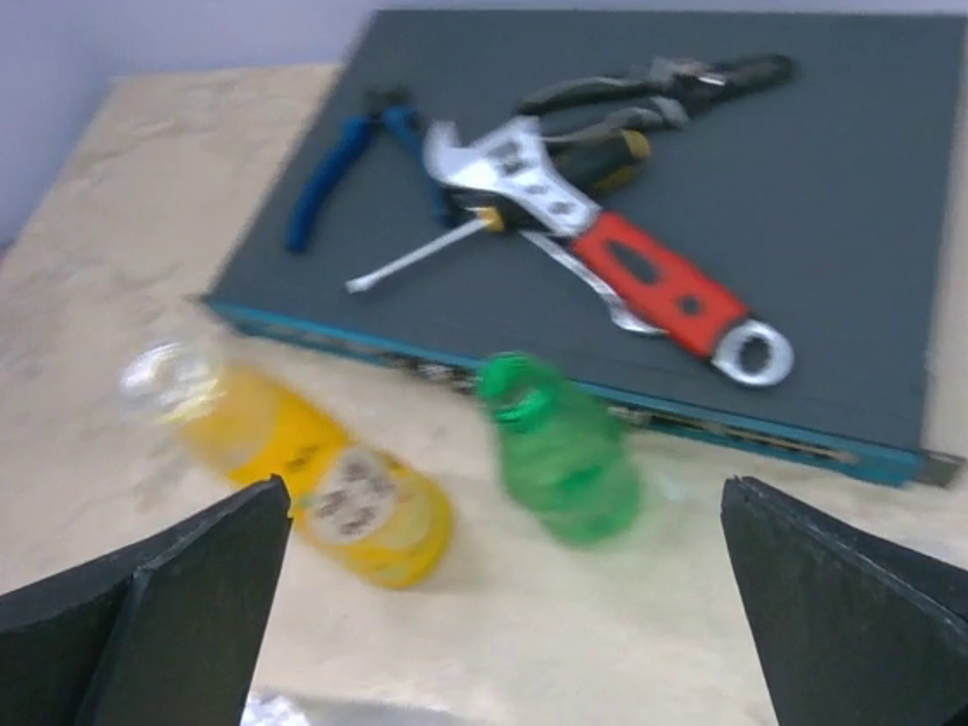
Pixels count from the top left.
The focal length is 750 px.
Prompt: Would pushing the orange-yellow plastic juice bottle at column 373, row 513 toward the gripper mean moving it leftward in the camera's view?
Response: no

Prompt: If the orange-yellow plastic juice bottle at column 373, row 513 were turned to face the green translucent plastic bottle at column 567, row 473, would it be facing to the left or right in the photo?
Response: right

